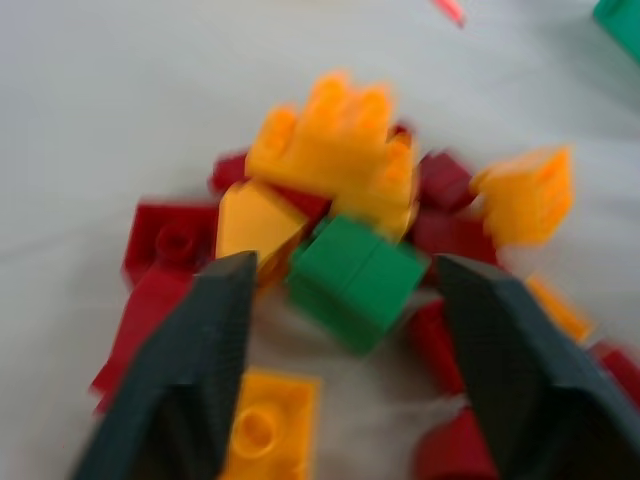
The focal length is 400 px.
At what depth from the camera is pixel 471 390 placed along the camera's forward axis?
0.081 meters

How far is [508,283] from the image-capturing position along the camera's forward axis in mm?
76

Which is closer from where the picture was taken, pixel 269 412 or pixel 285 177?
pixel 269 412

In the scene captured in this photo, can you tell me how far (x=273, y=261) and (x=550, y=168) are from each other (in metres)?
0.128

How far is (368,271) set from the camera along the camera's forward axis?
0.136 metres

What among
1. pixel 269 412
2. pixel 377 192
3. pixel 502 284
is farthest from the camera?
pixel 377 192

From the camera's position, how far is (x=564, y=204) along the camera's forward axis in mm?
179

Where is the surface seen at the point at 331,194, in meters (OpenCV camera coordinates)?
(0.005, -0.018, 0.154)

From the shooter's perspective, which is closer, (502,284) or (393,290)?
(502,284)

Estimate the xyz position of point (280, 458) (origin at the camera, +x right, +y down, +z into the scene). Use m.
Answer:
(-0.010, 0.056, 0.102)

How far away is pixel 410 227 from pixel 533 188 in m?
0.053

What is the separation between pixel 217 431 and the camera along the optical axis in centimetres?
6.8

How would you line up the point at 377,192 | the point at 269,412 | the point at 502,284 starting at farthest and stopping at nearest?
the point at 377,192 > the point at 269,412 > the point at 502,284

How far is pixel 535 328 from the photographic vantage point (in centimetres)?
6.6

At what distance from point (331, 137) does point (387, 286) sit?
0.184 feet

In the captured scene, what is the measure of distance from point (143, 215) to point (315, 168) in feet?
0.216

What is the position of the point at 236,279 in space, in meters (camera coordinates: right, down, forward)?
(-0.017, 0.008, 0.080)

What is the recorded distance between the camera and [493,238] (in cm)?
17.5

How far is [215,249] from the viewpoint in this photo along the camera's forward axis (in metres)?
0.140

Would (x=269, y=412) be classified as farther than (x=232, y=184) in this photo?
No

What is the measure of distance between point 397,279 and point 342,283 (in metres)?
0.019

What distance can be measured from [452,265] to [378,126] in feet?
0.228

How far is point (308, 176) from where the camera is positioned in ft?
0.499
